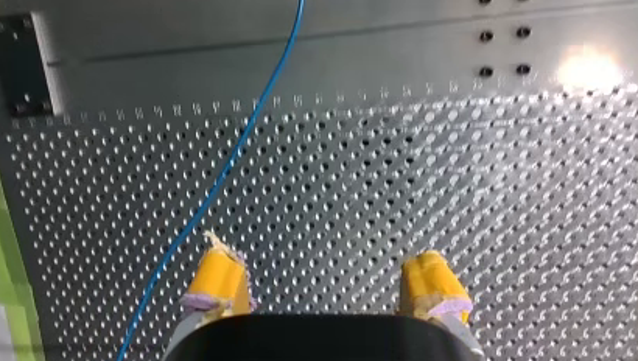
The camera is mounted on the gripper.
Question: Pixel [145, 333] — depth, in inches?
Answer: Approx. 20.7 inches.

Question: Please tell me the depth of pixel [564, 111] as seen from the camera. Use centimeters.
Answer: Approx. 40.4 centimeters.

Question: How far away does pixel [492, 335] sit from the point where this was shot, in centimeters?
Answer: Approx. 46.2 centimeters.

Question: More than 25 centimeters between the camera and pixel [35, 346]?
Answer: Yes.

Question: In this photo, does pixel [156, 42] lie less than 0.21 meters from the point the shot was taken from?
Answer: No.

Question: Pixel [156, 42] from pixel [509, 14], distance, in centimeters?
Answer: Approx. 31.4 centimeters.

